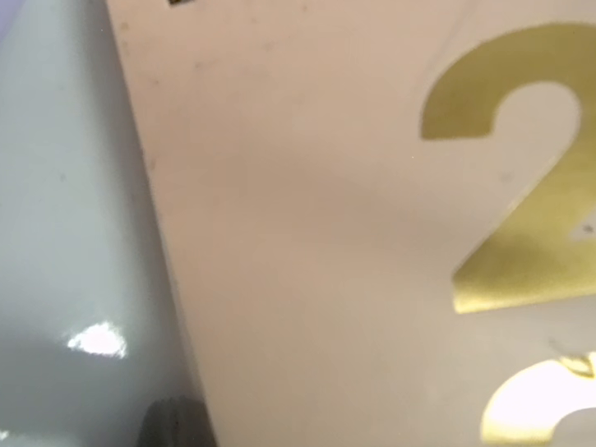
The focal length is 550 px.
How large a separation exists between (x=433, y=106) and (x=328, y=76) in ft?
0.047

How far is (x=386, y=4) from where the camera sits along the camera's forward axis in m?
0.073

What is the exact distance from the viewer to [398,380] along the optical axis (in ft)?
0.294

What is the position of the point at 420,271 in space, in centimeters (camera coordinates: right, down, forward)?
(1.6, 0.5, 8.5)

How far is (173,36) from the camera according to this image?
7.2 centimetres

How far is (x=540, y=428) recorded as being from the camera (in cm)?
9.2

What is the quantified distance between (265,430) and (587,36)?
0.223 feet

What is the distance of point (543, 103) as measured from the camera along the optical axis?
0.078 meters

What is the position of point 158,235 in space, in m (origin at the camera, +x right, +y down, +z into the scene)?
(-0.025, 0.002, 0.096)

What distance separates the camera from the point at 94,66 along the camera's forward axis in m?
0.081

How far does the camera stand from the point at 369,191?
0.081 m

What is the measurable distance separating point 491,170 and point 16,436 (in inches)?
3.04

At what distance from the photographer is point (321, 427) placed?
0.091 meters

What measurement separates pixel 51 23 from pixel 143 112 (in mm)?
19

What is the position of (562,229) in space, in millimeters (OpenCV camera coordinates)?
(34, 0, 83)

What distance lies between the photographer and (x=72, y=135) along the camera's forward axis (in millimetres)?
80

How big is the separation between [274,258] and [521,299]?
34 millimetres

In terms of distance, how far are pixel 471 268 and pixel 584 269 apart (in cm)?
1.4
